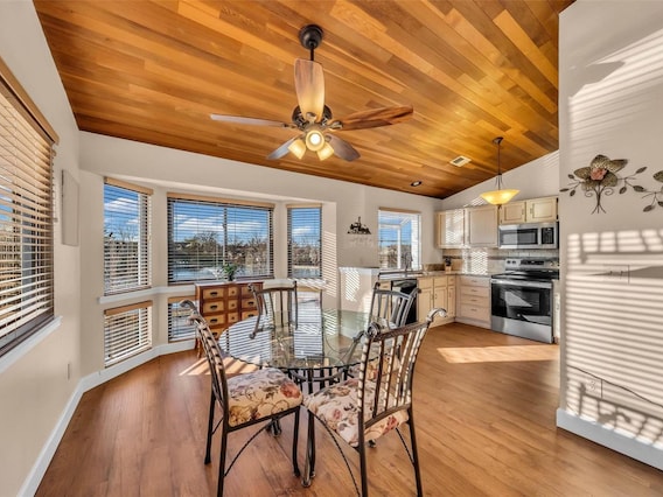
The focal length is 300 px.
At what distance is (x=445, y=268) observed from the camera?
6095mm

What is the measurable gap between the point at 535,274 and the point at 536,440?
3.30 m

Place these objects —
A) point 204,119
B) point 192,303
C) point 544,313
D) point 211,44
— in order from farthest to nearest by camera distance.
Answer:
1. point 544,313
2. point 204,119
3. point 211,44
4. point 192,303

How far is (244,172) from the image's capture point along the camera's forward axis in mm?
3761

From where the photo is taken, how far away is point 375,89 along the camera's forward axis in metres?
2.73

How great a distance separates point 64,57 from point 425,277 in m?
4.98

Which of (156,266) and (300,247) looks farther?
(300,247)

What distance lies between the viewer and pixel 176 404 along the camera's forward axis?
255 cm

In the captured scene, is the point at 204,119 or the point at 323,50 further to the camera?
the point at 204,119

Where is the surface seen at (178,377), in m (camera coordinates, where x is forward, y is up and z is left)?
(3.06, -1.36, 1.63)

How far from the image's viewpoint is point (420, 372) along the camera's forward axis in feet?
10.9

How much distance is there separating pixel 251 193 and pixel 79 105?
6.08ft

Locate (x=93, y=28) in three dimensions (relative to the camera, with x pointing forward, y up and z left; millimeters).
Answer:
(1841, 1418, 1536)

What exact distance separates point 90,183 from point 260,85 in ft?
6.35

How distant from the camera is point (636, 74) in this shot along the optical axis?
205 centimetres

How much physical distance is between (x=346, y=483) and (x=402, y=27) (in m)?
3.01

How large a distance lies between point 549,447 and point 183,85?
3.83m

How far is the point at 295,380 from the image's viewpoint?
93.0 inches

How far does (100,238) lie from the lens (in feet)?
9.47

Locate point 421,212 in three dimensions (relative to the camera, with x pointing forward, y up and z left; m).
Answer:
(5.96, 0.70, -1.74)

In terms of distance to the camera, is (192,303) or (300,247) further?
(300,247)

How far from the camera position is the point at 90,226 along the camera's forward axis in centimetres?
279

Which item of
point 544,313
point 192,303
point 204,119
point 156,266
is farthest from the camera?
point 544,313
